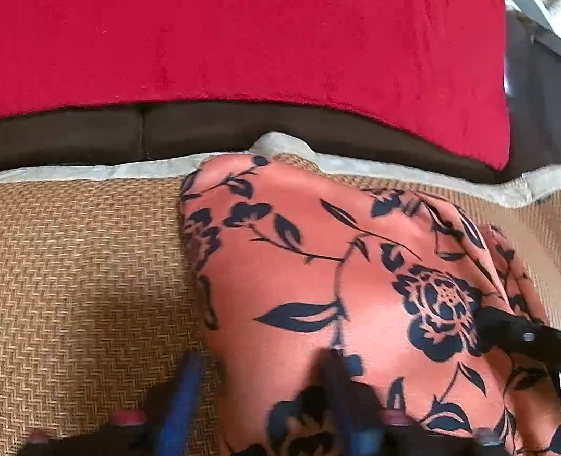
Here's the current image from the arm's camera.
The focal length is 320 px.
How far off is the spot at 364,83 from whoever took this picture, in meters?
0.375 metres
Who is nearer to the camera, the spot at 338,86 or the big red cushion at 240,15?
The big red cushion at 240,15
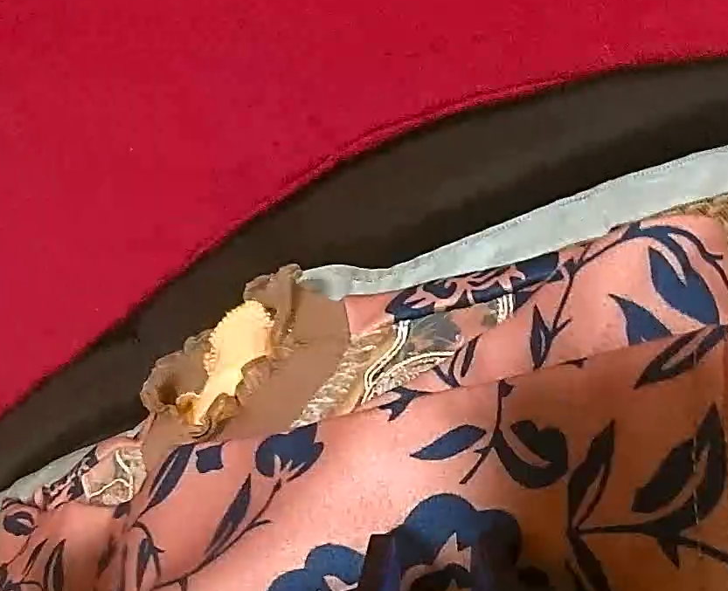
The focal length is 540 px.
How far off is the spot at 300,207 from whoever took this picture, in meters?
0.283 metres
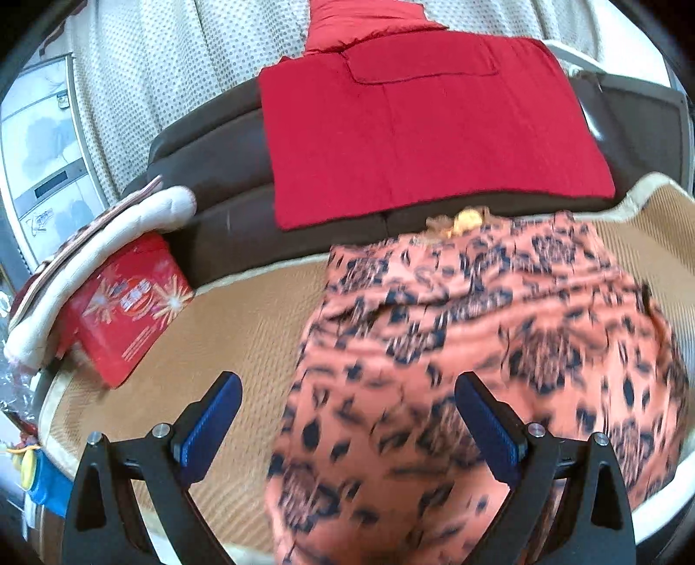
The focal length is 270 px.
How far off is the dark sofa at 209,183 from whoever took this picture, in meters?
0.587 metres
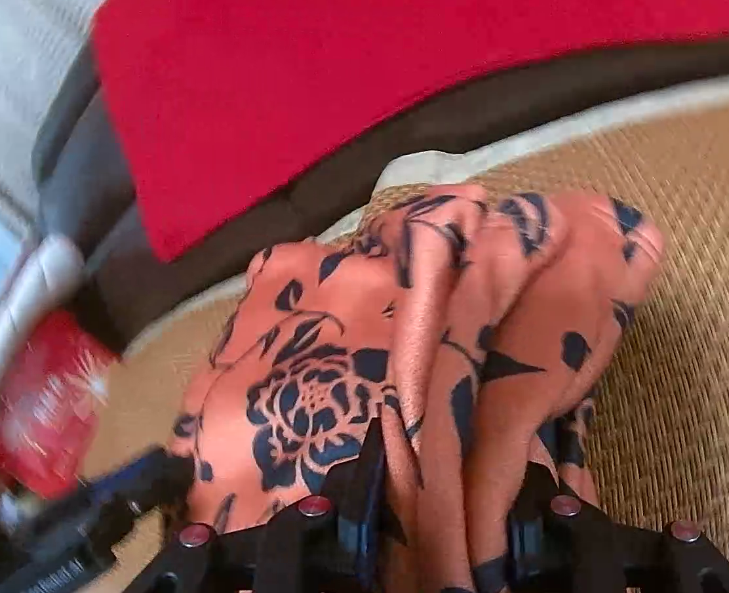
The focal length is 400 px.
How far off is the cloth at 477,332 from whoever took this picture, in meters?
0.086 metres
